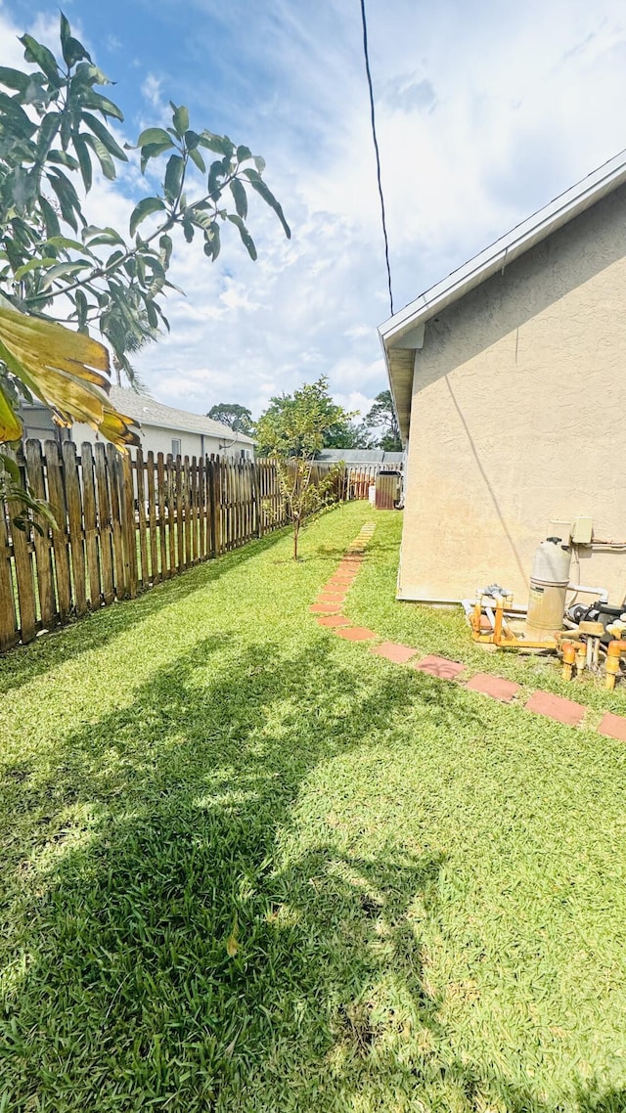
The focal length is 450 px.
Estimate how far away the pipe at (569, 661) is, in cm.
428.1
